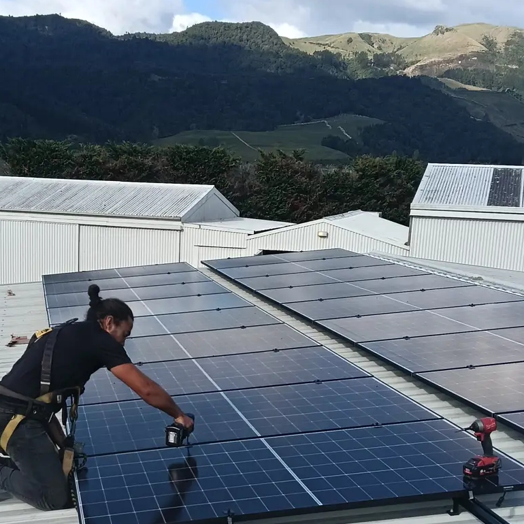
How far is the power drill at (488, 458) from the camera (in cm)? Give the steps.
Edge pixels: (487, 416), (492, 484)
Actual size ≈ 28.4 cm
Size in pixels = √((492 - 487)² + (484 - 416)²) = 68 px
Focal length ≈ 990 px
Depth = focal length · actual size / size in pixels = 990 · 28.4 / 68 = 413.5 cm
